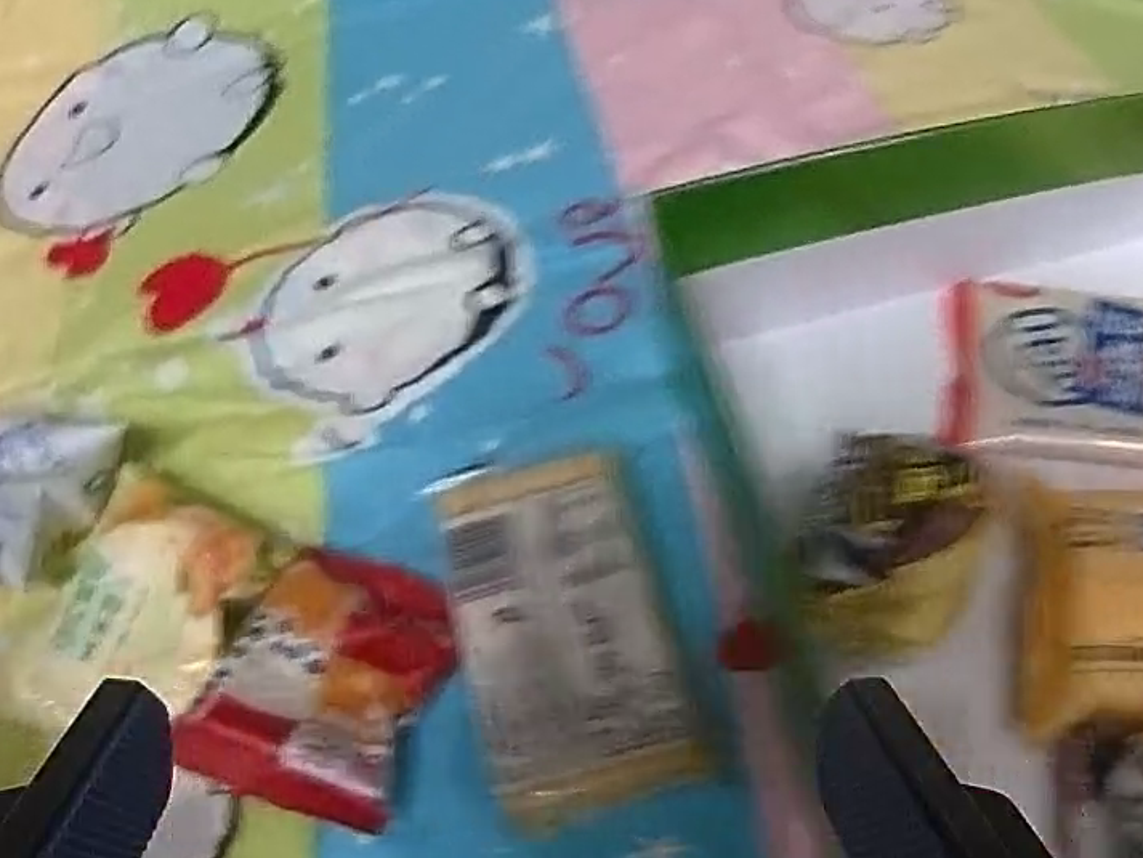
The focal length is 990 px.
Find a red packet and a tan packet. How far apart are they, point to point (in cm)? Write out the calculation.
Red packet: at (332, 667), depth: about 25.9 cm
Tan packet: at (571, 629), depth: about 25.3 cm
Offset across the image: about 6.5 cm
Depth offset = 25.9 - 25.3 = 0.6 cm
Distance = sqrt(offset across the image^2 + depth offset^2) = sqrt(6.5^2 + 0.6^2) = 6.5 cm
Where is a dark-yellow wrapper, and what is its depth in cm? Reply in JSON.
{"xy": [892, 533], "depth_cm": 21.3}
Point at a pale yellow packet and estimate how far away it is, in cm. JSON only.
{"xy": [137, 594], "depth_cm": 27.3}
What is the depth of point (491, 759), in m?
0.237
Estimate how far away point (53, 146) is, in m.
0.471
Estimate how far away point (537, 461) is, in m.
0.287
